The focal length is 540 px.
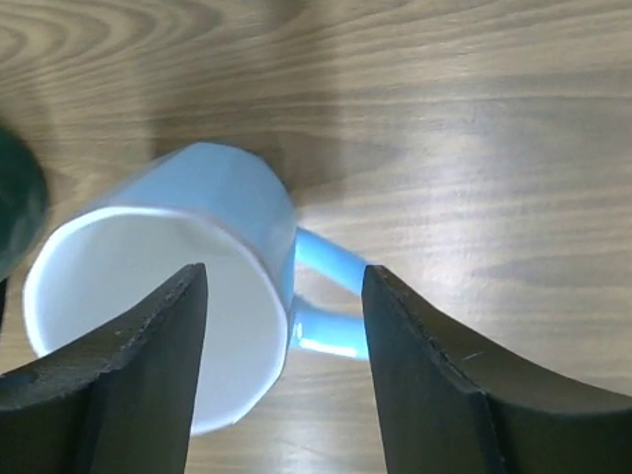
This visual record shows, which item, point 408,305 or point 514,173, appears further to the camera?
point 514,173

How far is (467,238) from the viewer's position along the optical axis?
0.817ft

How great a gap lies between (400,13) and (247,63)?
0.07 metres

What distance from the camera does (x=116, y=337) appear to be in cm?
9.7

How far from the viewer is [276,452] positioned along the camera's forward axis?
0.928ft

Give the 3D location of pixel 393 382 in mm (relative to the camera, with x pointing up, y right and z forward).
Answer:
(-31, 16, 113)

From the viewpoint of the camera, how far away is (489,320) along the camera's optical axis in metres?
0.26

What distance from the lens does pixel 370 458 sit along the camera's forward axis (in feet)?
0.93

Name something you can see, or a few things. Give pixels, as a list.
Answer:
- light blue mug (226, 199)

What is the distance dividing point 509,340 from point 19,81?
0.26 m

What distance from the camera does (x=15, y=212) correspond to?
215mm

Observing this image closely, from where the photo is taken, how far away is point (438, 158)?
23.9 centimetres

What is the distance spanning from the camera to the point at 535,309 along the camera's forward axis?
259 millimetres

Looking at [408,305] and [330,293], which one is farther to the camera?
[330,293]

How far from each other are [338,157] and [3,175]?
5.56 inches

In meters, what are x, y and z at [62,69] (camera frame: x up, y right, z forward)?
(0.073, -0.111, 0.229)

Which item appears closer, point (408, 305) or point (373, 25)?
point (408, 305)

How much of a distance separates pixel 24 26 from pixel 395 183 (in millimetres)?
175
